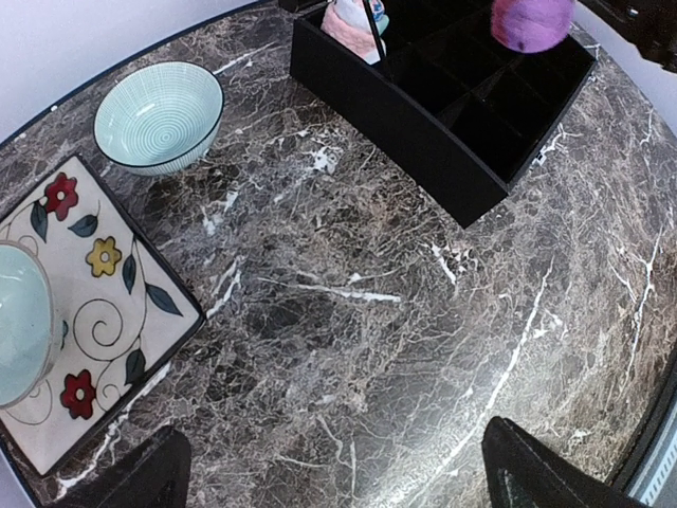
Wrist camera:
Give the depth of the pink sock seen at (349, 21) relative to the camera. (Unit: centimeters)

Somewhere near 26.4 cm.

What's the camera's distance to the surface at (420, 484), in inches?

Around 9.8 in.

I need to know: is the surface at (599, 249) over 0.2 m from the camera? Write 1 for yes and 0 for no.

1

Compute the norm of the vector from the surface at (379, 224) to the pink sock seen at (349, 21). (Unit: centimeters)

It comes to 18.0 cm.

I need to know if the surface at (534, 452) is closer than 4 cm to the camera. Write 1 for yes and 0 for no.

0

